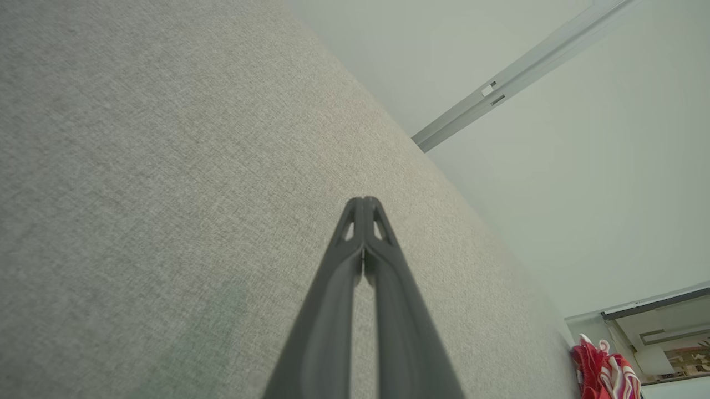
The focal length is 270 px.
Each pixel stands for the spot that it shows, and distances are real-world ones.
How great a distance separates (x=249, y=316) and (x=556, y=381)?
43.8 centimetres

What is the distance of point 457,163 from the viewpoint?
30.60 inches

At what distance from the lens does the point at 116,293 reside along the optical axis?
10.6cm

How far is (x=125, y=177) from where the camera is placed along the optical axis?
0.407 feet

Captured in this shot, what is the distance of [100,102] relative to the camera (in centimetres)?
12.9

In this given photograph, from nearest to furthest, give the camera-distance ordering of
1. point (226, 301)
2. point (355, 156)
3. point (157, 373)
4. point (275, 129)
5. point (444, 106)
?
point (157, 373)
point (226, 301)
point (275, 129)
point (355, 156)
point (444, 106)

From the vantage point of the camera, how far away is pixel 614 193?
27.12 inches

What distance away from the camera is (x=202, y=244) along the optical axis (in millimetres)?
135

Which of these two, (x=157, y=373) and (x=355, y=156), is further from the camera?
(x=355, y=156)

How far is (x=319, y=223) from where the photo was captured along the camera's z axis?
0.19 metres

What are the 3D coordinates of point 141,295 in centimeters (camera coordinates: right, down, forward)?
(-9.1, 4.3, 11.1)

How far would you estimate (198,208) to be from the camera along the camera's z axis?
0.14 metres

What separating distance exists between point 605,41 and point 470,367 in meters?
0.65

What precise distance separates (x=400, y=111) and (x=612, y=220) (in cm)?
66.4

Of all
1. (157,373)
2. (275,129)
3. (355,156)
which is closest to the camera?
(157,373)

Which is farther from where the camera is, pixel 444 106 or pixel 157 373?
pixel 444 106

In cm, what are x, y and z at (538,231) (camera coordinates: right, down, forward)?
(55.6, 11.8, 82.9)

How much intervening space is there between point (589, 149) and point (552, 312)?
1.337 feet

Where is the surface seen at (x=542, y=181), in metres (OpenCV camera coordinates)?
(0.502, -0.031, 0.729)

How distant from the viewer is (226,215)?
15.0cm

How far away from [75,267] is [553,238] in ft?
3.37

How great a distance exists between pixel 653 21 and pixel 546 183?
0.40 metres
